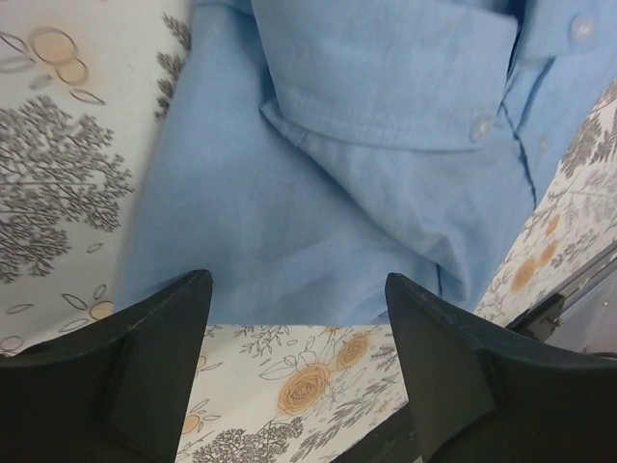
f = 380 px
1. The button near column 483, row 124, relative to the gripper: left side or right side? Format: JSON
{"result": "right"}
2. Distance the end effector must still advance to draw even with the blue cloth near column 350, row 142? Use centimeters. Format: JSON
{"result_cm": 2.7}
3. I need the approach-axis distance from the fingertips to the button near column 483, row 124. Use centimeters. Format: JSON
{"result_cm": 4.9}
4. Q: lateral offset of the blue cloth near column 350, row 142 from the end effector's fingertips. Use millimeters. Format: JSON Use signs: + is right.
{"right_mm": 18}
